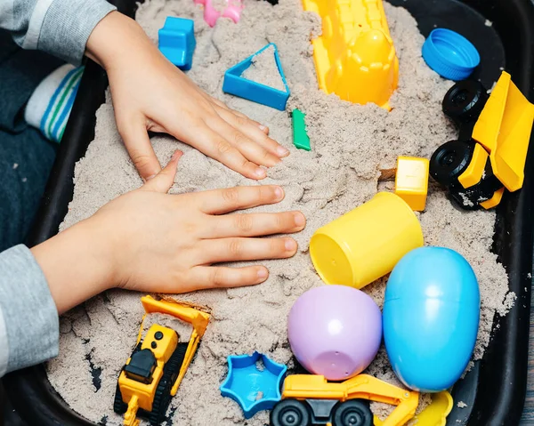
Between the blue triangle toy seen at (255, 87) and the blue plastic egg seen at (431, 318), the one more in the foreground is the blue plastic egg.
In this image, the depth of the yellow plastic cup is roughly 0.59 m.
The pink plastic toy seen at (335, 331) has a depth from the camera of 0.55 m.
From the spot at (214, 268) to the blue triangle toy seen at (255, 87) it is 0.15 m.
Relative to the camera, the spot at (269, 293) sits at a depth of 0.60 m.
